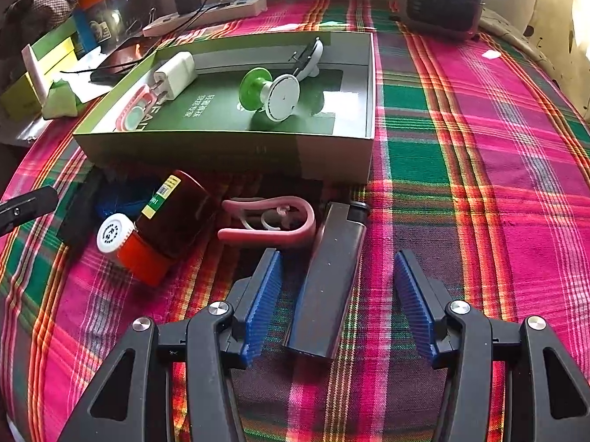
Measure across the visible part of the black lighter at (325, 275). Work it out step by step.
Real size ≈ 2.0 cm
Edge pixels: (307, 271), (352, 283)
Apparent size = √((352 - 307)² + (283 - 271)²) = 47 px
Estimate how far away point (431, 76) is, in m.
0.24
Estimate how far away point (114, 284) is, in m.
0.11
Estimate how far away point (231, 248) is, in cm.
13.1
